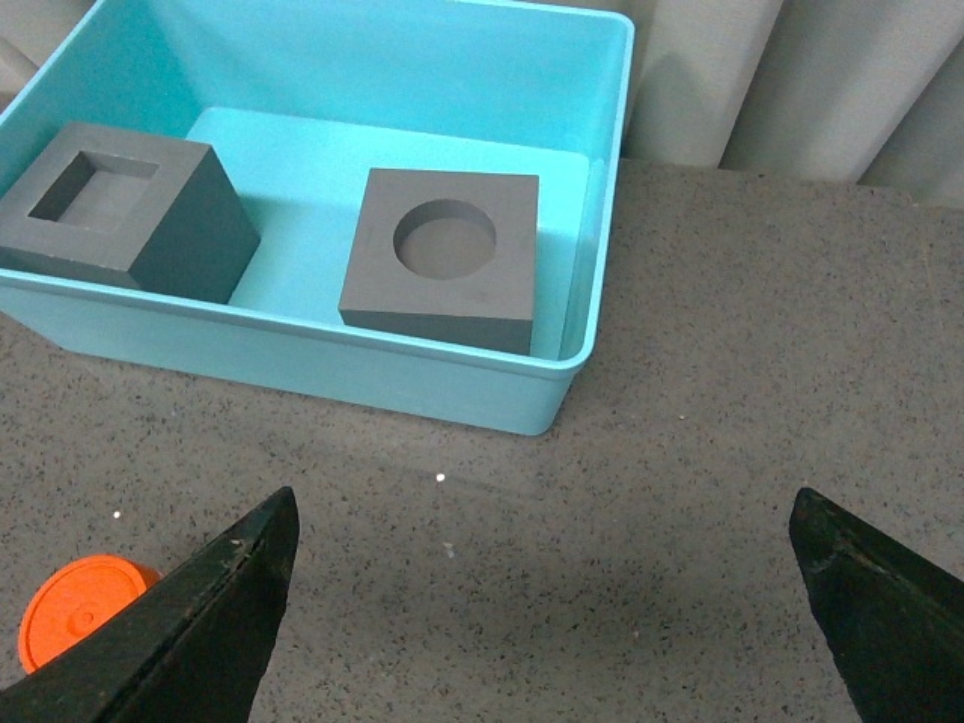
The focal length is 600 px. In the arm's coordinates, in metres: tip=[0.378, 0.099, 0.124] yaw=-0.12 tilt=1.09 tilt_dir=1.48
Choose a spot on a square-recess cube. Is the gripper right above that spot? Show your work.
Square-recess cube: pixel (128, 210)
Where the gripper would land: (515, 658)
Gap right in the picture ≈ -0.206 m
Gap up in the picture ≈ 0.207 m
Picture right, in the arm's axes = (cos(yaw), sin(yaw)) = (cos(-0.12), sin(-0.12)) = (0.993, -0.120)
Picture up, in the arm's axes = (-sin(yaw), cos(yaw)) = (0.120, 0.993)
Move = gap right × picture right + gap up × picture up = -0.206 × (0.993, -0.120) + 0.207 × (0.120, 0.993) = (-0.180, 0.230) m
Goal = tip + move = (0.378, 0.099) + (-0.180, 0.230) = (0.198, 0.329) m
Distance to move = √((-0.180)² + 0.230²) = 0.292 m
Lined up (within 0.02 m)? 0.292 ≥ 0.02, so no
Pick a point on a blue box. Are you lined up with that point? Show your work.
Blue box: pixel (309, 97)
Where the gripper would land: (515, 658)
Gap right in the picture ≈ -0.143 m
Gap up in the picture ≈ 0.360 m
Picture right, in the arm's axes = (cos(yaw), sin(yaw)) = (cos(-0.12), sin(-0.12)) = (0.993, -0.120)
Picture up, in the arm's axes = (-sin(yaw), cos(yaw)) = (0.120, 0.993)
Move = gap right × picture right + gap up × picture up = -0.143 × (0.993, -0.120) + 0.360 × (0.120, 0.993) = (-0.099, 0.375) m
Goal = tip + move = (0.378, 0.099) + (-0.099, 0.375) = (0.279, 0.474) m
Distance to move = √((-0.099)² + 0.375²) = 0.388 m
Lined up (within 0.02 m)? 0.388 ≥ 0.02, so no
